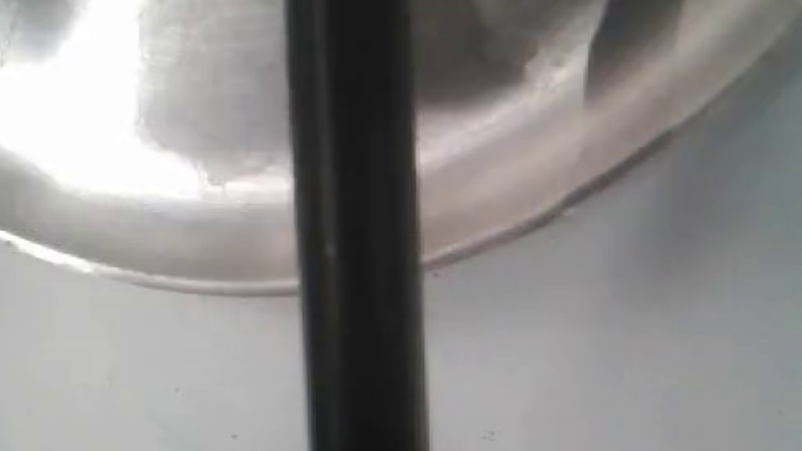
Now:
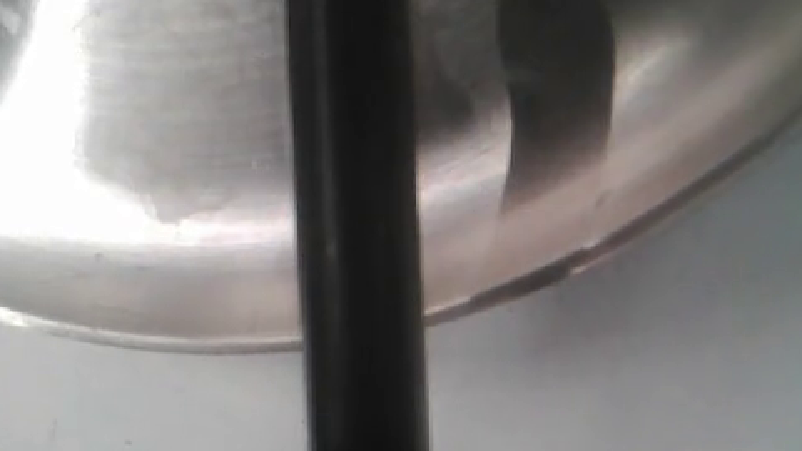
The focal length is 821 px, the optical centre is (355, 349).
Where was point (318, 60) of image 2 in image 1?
moved
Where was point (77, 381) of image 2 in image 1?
[138, 328]
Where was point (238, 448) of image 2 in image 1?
[281, 391]
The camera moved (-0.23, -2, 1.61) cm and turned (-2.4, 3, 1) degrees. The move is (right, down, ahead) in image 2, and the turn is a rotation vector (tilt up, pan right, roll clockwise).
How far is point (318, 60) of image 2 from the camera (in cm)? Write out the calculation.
Match in image 1: it moved, so can't triangulate
Depth by eye ~ 9.9 cm
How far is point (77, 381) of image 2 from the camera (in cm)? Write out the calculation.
Match in image 1: (138, 328)
Lens distortion: small
Corrected for the turn = (138, 328) rotated by (2.4, -3, -1) degrees = (90, 297)
Shift in y = 297 - 381 = -84 px
Pixels from centre = 297 - 349 = -52 px
Depth = (focal length * move down - pixels from centre * move ahead) / shift = (821 * (-2) - (-52) * 1.61) / (-84) = (-1642 - (-83.72)) / (-84) = -1558.28 / (-84) = 18.6 cm
